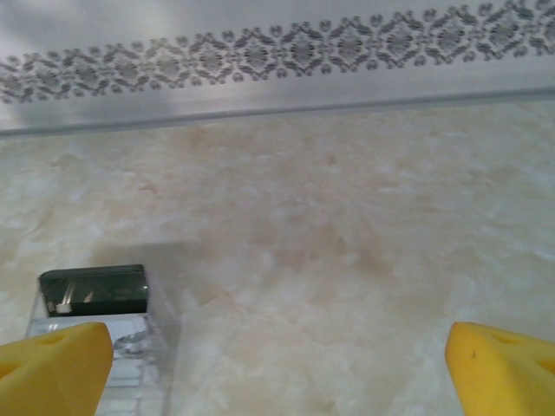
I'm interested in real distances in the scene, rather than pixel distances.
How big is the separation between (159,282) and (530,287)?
343 millimetres

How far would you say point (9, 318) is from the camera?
1.121 feet

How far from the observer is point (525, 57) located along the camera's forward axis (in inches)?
16.57

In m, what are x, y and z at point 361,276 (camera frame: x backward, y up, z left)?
(-0.320, -0.061, -0.078)

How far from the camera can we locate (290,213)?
372 millimetres

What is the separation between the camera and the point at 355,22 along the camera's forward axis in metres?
0.40

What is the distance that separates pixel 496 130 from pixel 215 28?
0.36 meters

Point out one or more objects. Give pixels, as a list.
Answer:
- clear plastic case (131, 333)

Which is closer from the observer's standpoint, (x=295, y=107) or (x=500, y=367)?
(x=500, y=367)

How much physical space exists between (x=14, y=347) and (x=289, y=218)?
0.30 meters

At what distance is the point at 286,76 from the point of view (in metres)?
0.46

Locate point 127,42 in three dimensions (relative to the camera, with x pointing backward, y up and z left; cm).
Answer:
(-42.8, 21.5, 19.1)

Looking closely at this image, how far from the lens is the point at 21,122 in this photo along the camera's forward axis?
53.4cm

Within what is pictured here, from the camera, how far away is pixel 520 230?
326 mm

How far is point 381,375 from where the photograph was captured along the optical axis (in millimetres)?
269

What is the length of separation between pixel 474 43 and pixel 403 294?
12.76 inches

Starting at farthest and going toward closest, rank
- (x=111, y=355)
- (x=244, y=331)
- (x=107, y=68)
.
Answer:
(x=107, y=68) → (x=244, y=331) → (x=111, y=355)

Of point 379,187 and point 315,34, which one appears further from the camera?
point 315,34
